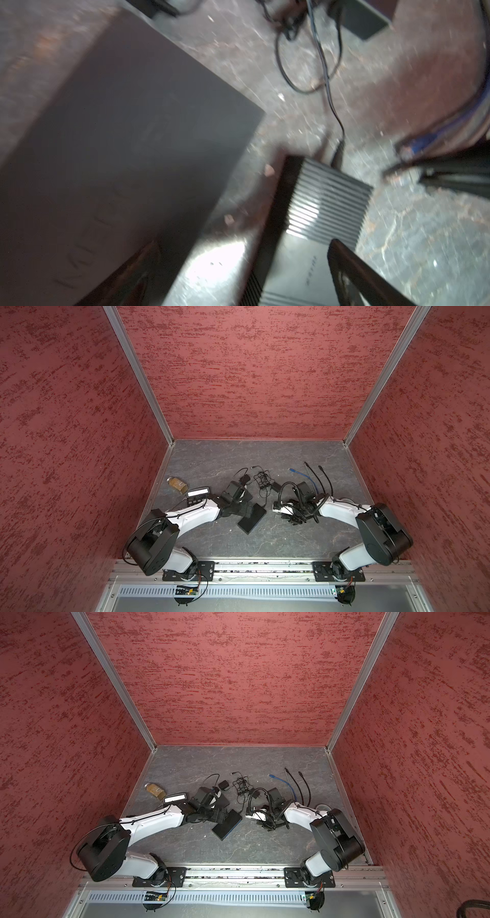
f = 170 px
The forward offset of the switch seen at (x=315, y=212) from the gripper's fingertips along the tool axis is 3.1 centimetres.
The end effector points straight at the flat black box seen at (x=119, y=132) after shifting 6.8 centimetres to the left and 5.3 centimetres up.
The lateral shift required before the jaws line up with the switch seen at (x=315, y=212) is 5.3 centimetres to the right.
